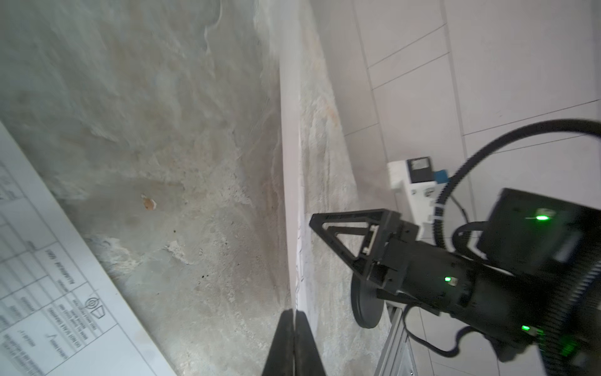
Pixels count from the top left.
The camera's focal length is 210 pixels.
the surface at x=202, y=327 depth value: 17cm
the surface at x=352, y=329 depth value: 34cm
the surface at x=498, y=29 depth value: 29cm
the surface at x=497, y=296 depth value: 18cm
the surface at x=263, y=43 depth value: 26cm
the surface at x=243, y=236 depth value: 21cm
